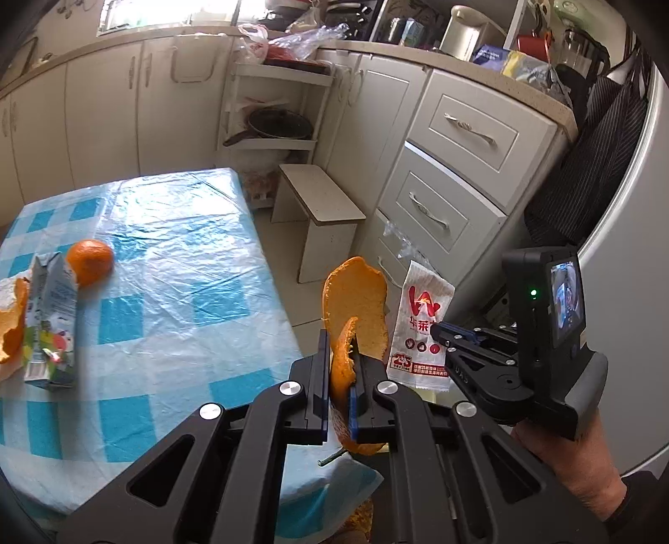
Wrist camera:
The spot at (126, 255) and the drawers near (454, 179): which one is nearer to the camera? The spot at (126, 255).
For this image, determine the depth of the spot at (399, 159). 0.630 m.
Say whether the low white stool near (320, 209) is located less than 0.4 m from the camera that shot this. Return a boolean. False
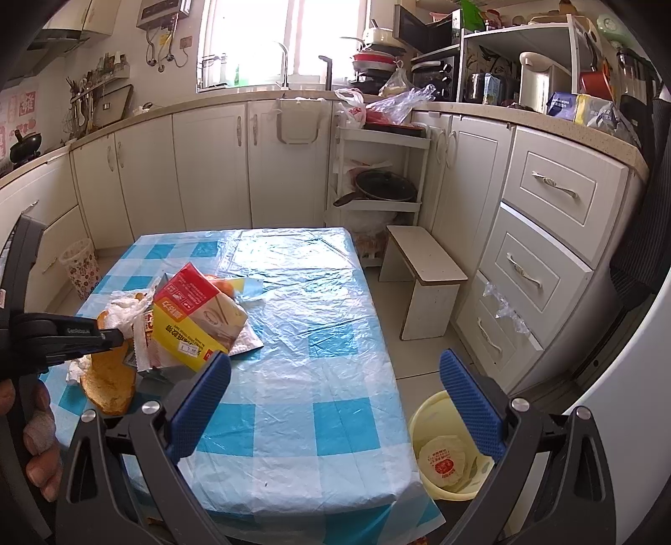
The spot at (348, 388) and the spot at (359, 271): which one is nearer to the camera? The spot at (348, 388).
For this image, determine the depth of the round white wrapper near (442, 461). 0.425 m.
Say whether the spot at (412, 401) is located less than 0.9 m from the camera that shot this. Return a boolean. True
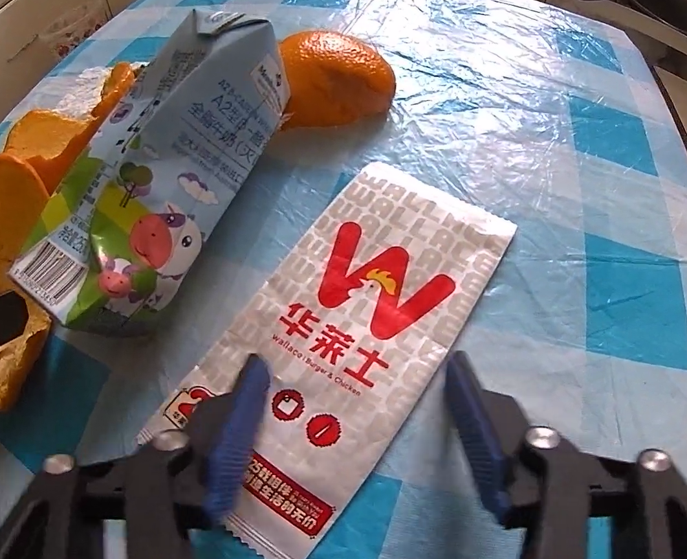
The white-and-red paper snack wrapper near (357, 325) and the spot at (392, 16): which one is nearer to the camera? The white-and-red paper snack wrapper near (357, 325).
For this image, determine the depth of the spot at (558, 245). 0.147 m.
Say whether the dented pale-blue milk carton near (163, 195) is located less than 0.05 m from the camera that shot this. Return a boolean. False
